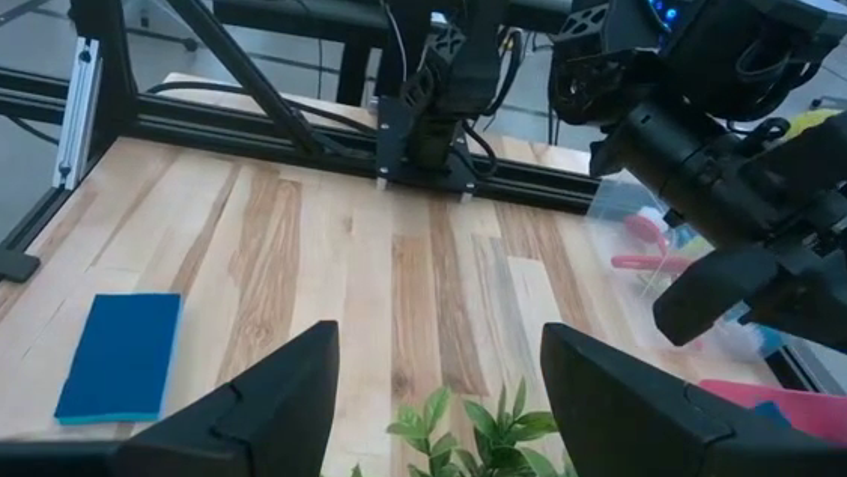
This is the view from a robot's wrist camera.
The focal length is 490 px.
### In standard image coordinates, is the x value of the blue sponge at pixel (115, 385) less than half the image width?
yes

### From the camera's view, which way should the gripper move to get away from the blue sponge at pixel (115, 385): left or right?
right

